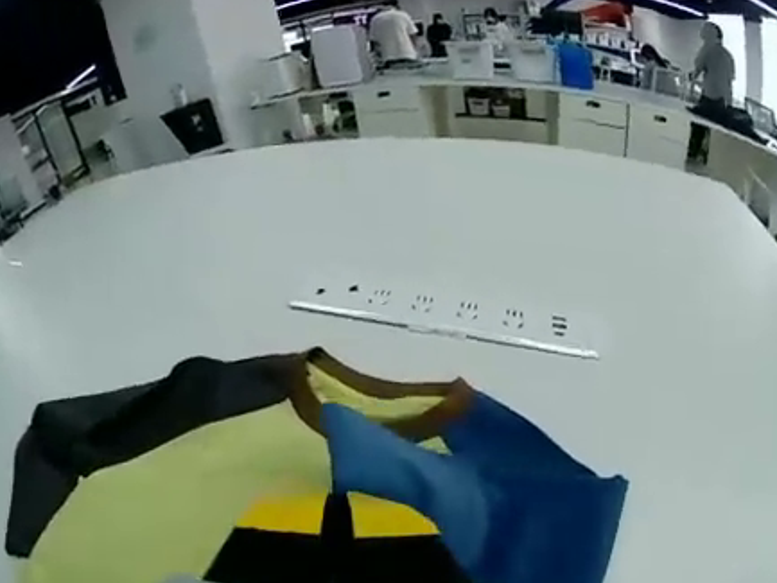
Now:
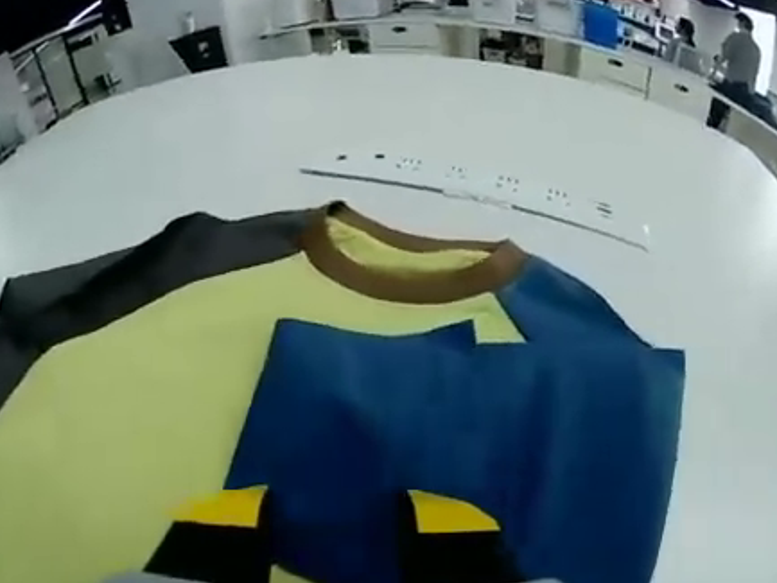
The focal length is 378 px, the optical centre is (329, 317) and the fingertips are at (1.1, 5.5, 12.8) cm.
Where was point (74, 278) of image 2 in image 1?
[98, 412]
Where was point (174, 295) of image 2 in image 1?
[186, 436]
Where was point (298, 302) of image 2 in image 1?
[286, 446]
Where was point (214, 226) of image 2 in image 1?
[213, 370]
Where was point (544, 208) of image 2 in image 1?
[499, 335]
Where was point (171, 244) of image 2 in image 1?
[177, 388]
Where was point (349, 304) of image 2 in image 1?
[326, 449]
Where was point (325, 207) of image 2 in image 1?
[306, 352]
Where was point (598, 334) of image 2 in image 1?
[536, 466]
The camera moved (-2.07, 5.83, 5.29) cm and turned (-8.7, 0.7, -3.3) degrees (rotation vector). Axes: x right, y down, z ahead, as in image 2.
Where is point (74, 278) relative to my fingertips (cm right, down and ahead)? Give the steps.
Match in image 1: (98, 412)
Lens distortion: too large to triangulate
Estimated depth: about 23.6 cm
Right of the camera: about -19.1 cm
Down from the camera: about -2.9 cm
Offset = (right, down, depth) - fingertips = (-19.1, -2.9, 23.6) - (1.1, 5.5, 12.8) = (-20.2, -8.4, 10.8) cm
Between the fingers? no
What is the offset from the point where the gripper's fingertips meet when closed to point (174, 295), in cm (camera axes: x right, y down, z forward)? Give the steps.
Match in image 1: (186, 436)
Lens distortion: too large to triangulate
Estimated depth: about 22.5 cm
Right of the camera: about -9.8 cm
Down from the camera: about -1.4 cm
Offset = (right, down, depth) - fingertips = (-9.8, -1.4, 22.5) - (1.1, 5.5, 12.8) = (-10.9, -6.9, 9.7) cm
Between the fingers? no
